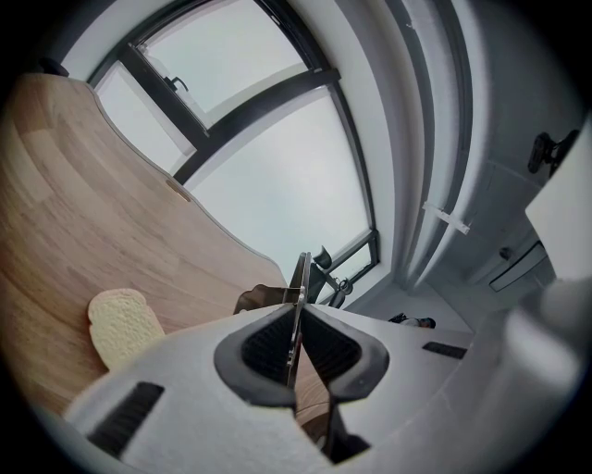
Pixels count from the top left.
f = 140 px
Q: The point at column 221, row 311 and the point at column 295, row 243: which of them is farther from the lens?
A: point at column 295, row 243
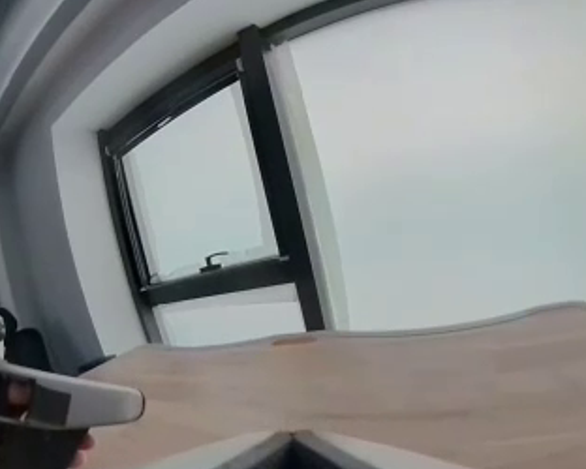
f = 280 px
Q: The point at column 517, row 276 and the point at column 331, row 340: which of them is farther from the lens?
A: point at column 517, row 276
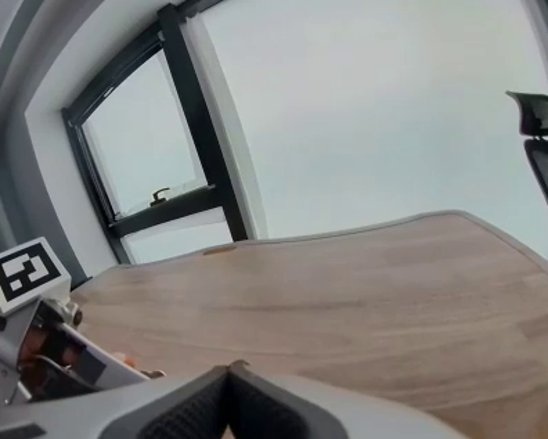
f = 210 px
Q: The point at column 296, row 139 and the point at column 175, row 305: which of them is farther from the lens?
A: point at column 296, row 139
